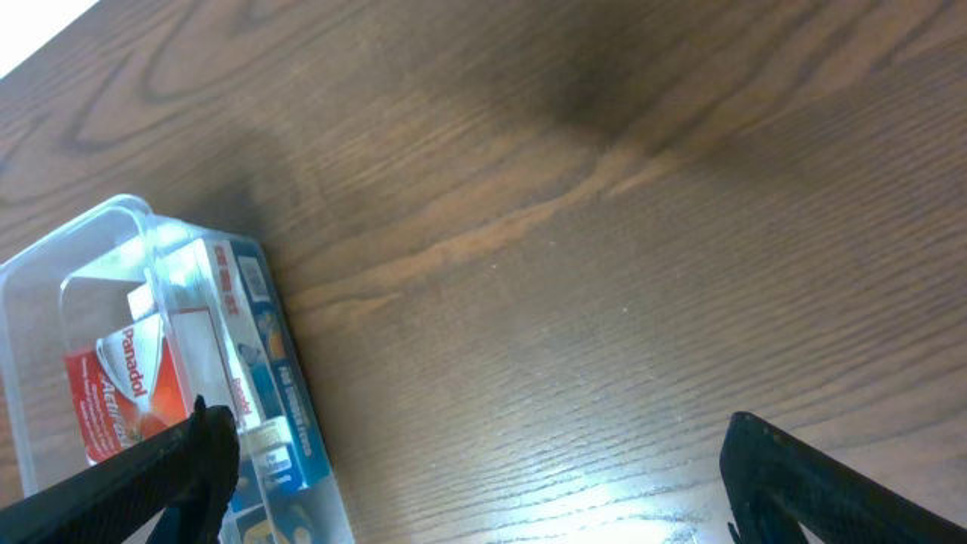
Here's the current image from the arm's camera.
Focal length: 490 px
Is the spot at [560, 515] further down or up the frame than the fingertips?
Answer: down
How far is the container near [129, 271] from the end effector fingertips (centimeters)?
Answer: around 33.2 cm
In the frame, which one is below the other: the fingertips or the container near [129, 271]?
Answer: the fingertips
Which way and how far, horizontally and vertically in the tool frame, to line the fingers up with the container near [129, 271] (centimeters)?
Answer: left 23.7 cm, down 6.5 cm
